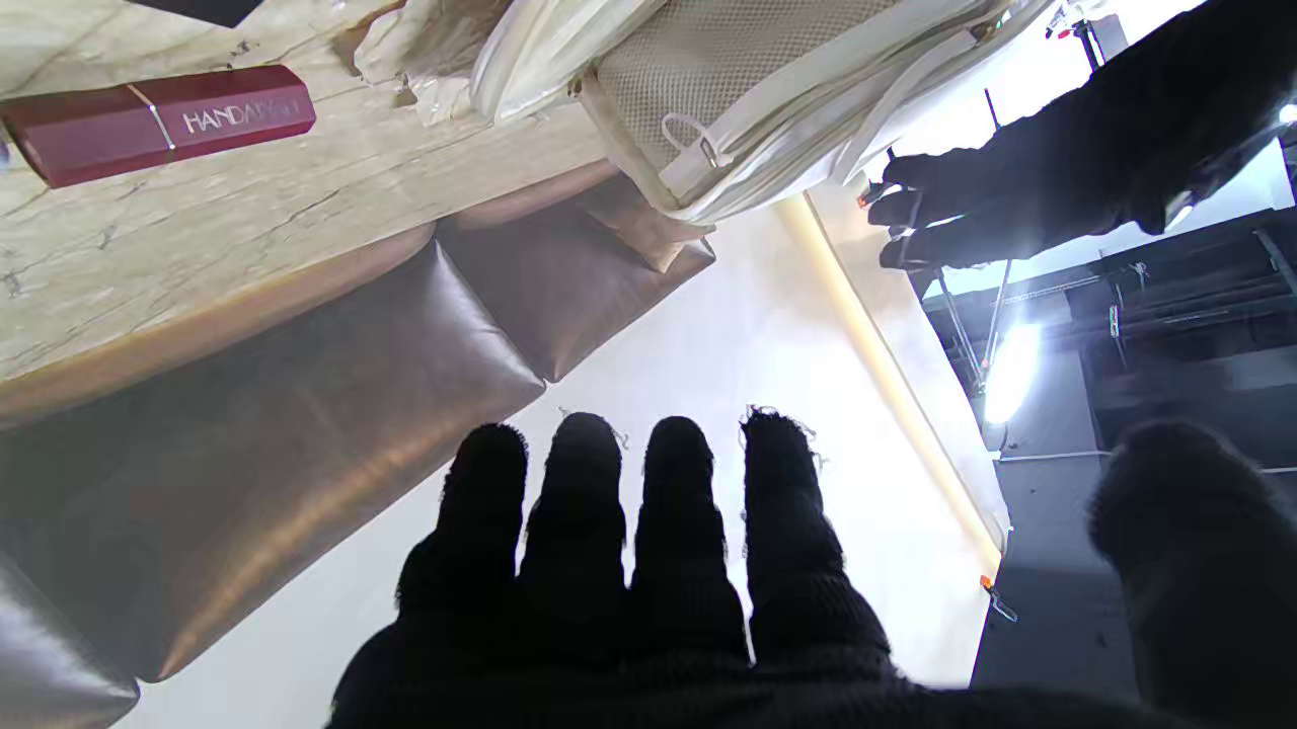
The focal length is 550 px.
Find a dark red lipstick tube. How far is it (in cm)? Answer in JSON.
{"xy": [153, 123], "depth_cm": 17.2}
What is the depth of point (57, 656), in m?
0.337
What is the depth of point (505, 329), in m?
0.619
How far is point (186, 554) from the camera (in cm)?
39.1
